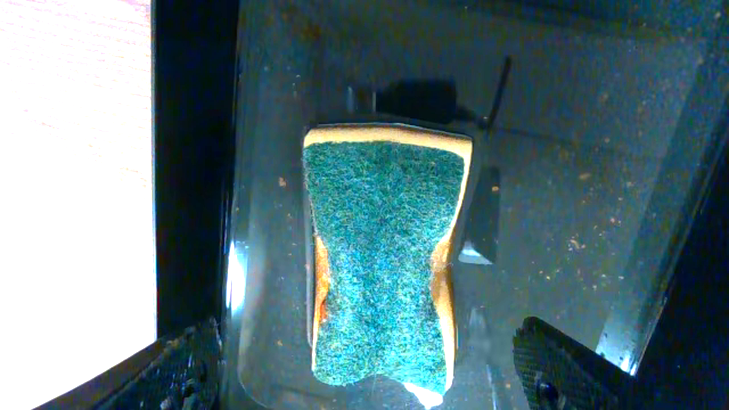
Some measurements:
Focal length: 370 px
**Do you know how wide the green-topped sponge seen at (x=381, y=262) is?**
4.5 cm

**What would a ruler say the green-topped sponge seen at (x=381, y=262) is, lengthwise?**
8.8 cm

